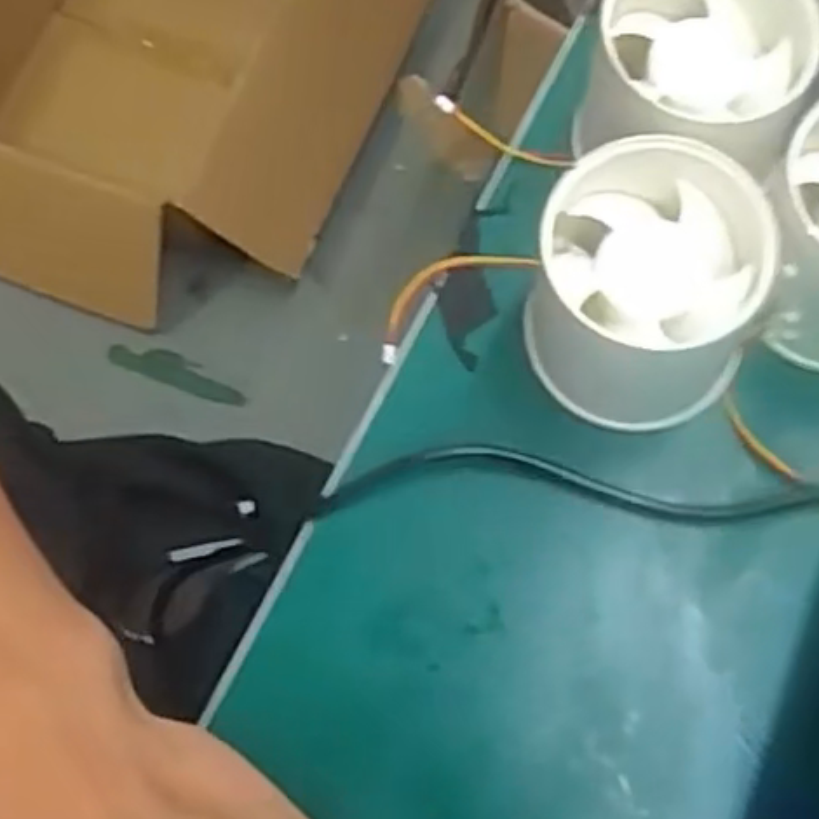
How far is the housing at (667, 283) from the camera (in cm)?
25.7
